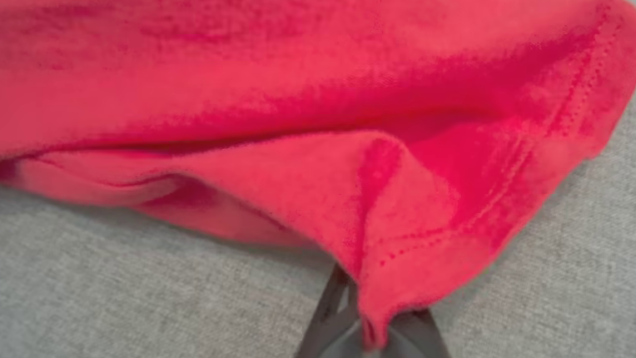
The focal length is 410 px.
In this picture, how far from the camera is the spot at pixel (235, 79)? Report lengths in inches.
about 4.7 inches
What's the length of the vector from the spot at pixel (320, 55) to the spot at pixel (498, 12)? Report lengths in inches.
about 2.3 inches
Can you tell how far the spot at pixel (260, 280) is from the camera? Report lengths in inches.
about 4.5 inches
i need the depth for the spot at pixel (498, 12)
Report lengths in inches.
about 5.0 inches
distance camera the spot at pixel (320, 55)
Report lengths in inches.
about 4.7 inches
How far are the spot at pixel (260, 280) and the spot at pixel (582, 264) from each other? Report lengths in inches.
about 3.7 inches
